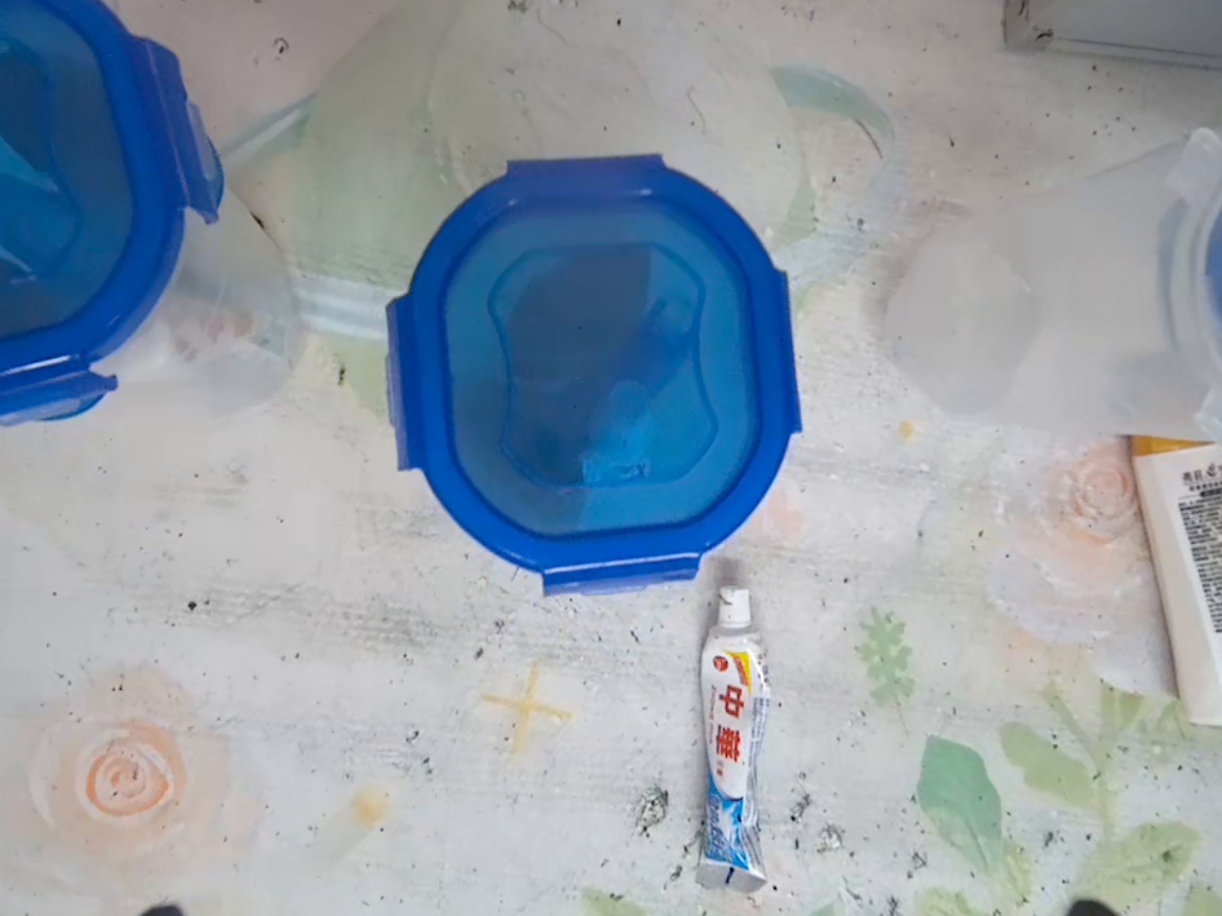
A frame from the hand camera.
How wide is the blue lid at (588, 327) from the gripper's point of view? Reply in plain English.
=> The blue lid at (588, 327) is approximately 8.4 centimeters in width.
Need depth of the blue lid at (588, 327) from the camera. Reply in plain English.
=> Along the camera's viewing axis, the blue lid at (588, 327) is 18.1 centimeters out.
